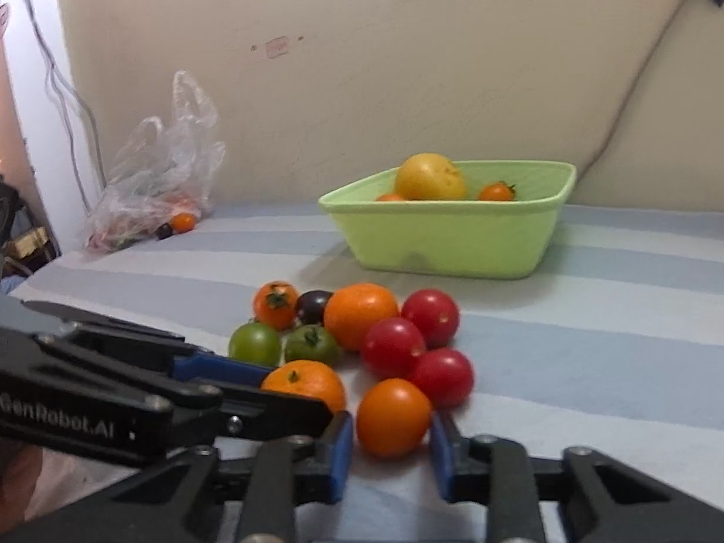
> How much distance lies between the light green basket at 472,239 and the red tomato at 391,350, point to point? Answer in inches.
4.1
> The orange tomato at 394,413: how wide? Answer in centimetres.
2.4
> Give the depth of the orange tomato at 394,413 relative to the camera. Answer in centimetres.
14.1
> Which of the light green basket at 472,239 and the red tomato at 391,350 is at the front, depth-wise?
red tomato
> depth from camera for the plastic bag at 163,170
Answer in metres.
0.545
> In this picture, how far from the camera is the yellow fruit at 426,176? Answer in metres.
0.355
